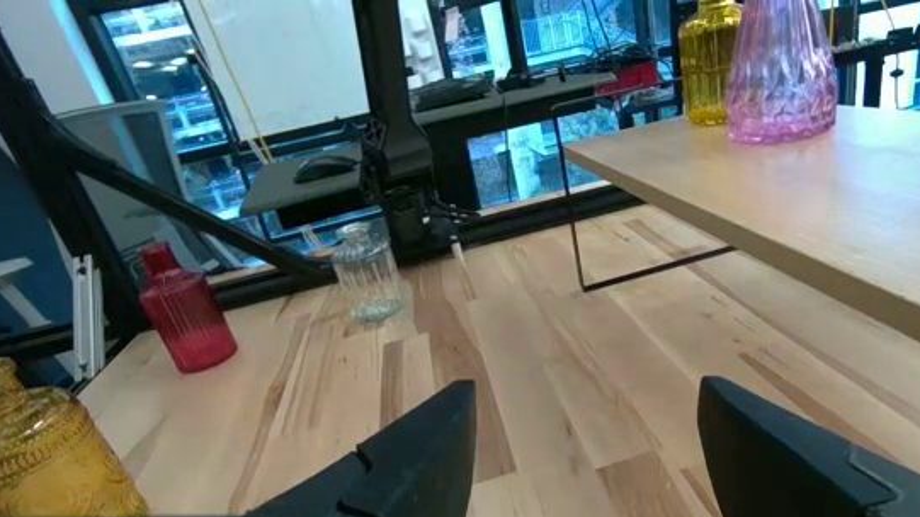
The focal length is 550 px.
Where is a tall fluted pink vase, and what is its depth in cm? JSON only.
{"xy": [783, 82], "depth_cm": 34.1}
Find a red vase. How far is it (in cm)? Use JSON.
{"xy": [181, 306], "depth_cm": 53.0}
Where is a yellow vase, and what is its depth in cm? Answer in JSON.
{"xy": [56, 477], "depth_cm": 31.3}
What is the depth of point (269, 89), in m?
2.932
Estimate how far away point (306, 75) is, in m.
2.919
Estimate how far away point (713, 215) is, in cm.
25.8
